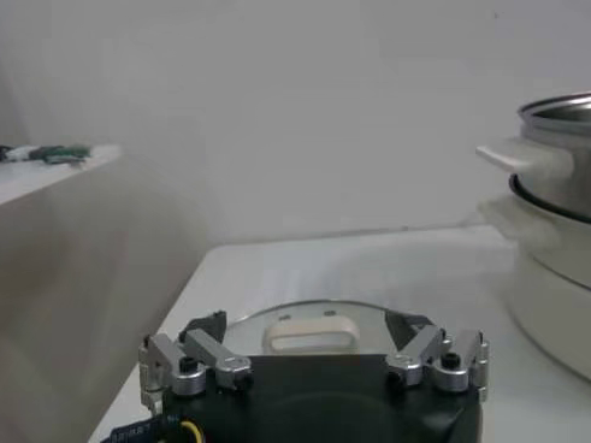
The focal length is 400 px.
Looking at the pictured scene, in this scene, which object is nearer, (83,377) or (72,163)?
(72,163)

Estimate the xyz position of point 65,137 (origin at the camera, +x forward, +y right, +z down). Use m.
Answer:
(0.694, -0.410, -0.149)

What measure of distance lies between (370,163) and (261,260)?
0.796ft

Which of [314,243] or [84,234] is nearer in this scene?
[314,243]

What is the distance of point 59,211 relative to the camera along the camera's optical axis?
737 millimetres

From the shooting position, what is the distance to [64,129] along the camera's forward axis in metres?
0.689

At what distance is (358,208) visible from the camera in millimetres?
697

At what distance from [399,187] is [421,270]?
17.5cm

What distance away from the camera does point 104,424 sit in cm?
35.1

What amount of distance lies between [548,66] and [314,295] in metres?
0.489

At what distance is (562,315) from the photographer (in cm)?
33.8

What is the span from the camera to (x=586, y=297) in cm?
31.5

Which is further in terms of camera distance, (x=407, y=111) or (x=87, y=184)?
(x=87, y=184)

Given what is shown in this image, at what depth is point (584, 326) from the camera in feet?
1.051

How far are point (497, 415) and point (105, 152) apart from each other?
54.5 cm

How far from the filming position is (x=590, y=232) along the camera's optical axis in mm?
297

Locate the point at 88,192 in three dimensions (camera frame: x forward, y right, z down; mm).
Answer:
(721, -384, -55)
